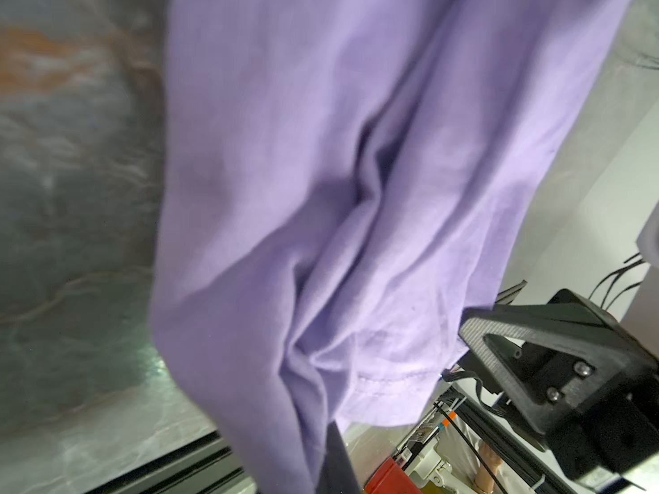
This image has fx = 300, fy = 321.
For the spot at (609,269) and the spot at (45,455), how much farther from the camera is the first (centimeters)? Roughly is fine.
49
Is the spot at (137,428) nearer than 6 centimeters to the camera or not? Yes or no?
No.
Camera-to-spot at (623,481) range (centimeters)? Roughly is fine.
16
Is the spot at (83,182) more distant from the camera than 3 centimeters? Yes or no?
Yes.
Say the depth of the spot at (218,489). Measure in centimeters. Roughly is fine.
15
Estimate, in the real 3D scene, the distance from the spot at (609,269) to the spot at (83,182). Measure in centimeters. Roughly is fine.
73
